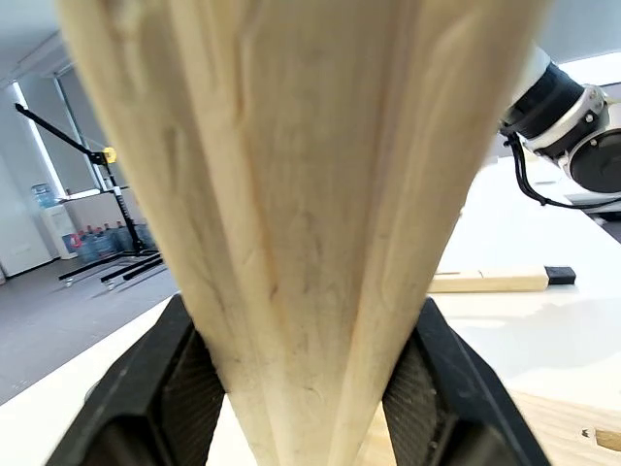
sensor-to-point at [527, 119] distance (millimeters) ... 279
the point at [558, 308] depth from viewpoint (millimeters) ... 329
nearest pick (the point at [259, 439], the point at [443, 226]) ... point at [443, 226]
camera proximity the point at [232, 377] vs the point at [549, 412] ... point at [232, 377]
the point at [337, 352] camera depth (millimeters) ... 64
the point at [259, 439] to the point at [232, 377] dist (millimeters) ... 34
